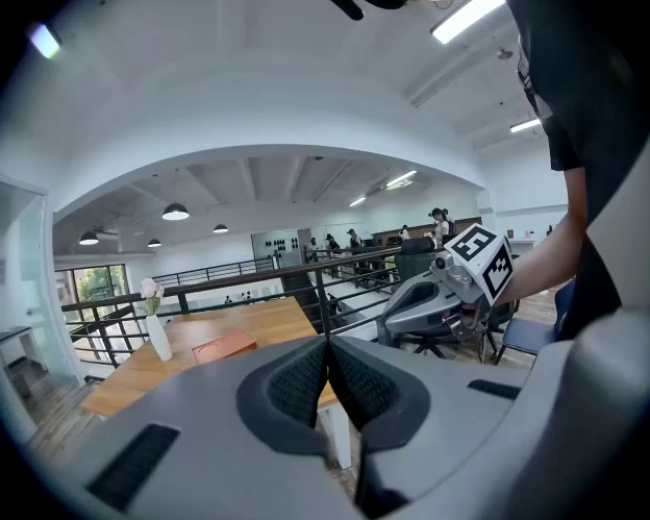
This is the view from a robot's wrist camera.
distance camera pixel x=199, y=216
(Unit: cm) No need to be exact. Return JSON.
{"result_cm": 574}
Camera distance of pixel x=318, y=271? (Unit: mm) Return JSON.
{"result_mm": 1707}
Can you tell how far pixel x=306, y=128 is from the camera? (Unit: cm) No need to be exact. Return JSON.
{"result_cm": 159}
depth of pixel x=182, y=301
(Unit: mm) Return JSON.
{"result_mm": 1177}
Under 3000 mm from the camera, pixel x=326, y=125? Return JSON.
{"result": true}
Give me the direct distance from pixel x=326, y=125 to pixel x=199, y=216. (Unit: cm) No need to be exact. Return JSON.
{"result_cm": 688}
